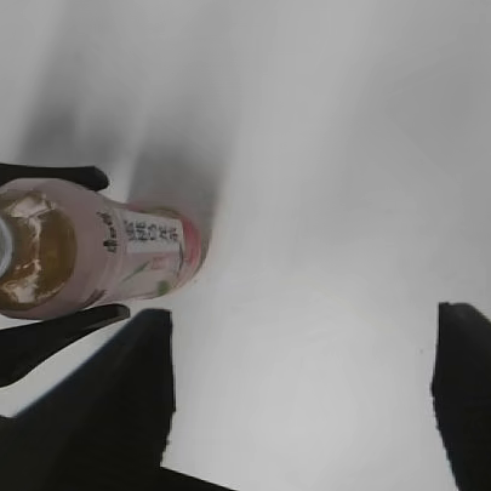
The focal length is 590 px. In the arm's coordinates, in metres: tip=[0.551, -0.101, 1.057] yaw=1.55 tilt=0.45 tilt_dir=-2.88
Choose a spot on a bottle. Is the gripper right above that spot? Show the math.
Bottle: at (79, 256)
Going straight down, the gripper lands at: (351, 265)
Error right in the image ≈ -0.105 m
Error up in the image ≈ 0.014 m
Image right, in the arm's axes = (cos(yaw), sin(yaw)) = (cos(1.55), sin(1.55)) = (0.021, 1.000)
Image up, in the arm's axes = (-sin(yaw), cos(yaw)) = (-1.000, 0.021)
Move = error right × image right + error up × image up = -0.105 × (0.021, 1.000) + 0.014 × (-1.000, 0.021) = (-0.016, -0.105) m
Target = tip + move = (0.551, -0.101) + (-0.016, -0.105) = (0.535, -0.206) m
Length of the move = √((-0.016)² + (-0.105)²) = 0.106 m
Lined up (within 0.02 m)? 0.106 ≥ 0.02, so no
